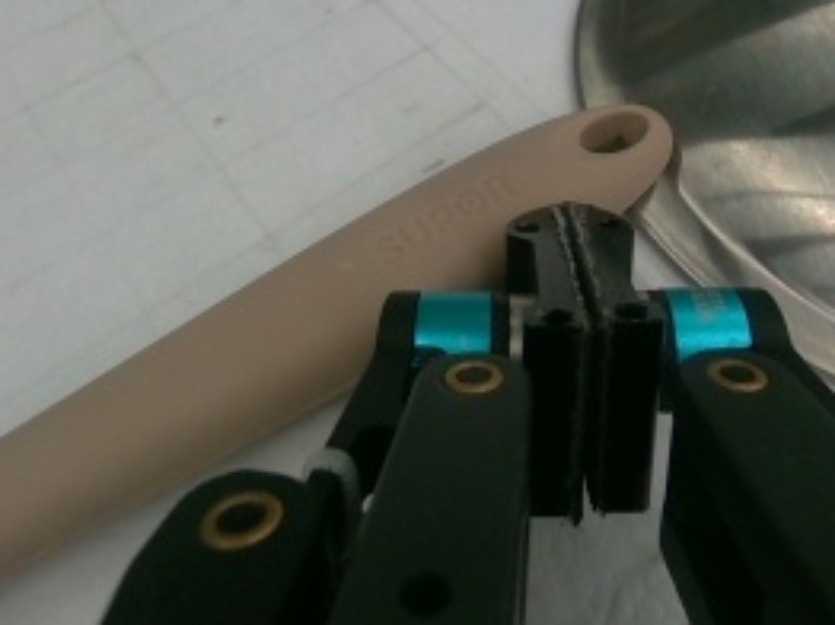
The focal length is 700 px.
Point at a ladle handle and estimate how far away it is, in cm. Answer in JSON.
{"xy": [294, 323], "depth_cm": 8.6}
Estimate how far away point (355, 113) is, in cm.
13.5
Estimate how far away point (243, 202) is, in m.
0.125
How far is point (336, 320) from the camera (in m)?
0.087
